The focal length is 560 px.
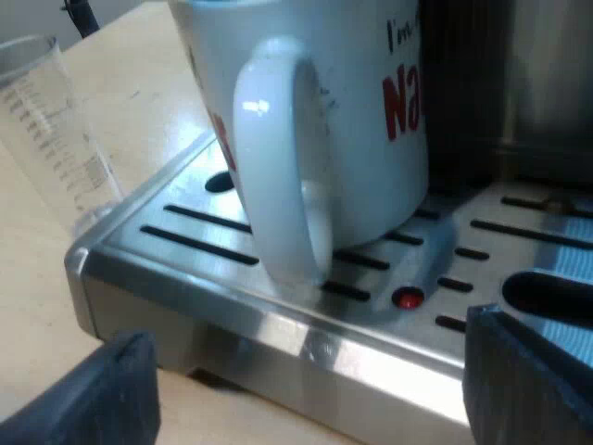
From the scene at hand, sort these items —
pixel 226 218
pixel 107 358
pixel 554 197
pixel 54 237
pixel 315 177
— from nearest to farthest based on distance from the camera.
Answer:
pixel 107 358 < pixel 315 177 < pixel 554 197 < pixel 226 218 < pixel 54 237

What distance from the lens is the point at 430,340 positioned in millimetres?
177

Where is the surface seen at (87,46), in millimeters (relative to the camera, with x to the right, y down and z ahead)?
(-241, -206, 633)

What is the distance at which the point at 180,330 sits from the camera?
0.228 m

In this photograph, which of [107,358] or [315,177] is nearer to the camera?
[107,358]

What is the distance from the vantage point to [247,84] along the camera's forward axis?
0.148m

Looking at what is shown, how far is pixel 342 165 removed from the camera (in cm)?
19.0

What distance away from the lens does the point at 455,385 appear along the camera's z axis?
167 mm

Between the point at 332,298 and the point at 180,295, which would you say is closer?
the point at 332,298

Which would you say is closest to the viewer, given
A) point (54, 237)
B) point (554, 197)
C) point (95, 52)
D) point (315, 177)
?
point (315, 177)

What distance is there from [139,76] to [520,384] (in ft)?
1.687

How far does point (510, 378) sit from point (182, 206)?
7.52 inches

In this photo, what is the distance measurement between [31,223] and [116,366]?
32.7 cm

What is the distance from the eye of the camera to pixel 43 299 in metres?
0.319

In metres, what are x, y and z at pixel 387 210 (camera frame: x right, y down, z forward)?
(0.031, -0.008, 0.209)

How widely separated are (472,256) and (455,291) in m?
0.020

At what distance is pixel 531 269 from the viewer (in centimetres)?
19.1

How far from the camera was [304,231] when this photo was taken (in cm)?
15.4

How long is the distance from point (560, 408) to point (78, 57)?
633 millimetres

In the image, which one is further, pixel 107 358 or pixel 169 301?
pixel 169 301

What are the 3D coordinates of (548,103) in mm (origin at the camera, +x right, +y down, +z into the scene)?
(94, -50, 221)

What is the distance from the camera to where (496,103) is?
23.2 cm

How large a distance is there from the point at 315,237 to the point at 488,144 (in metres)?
0.102
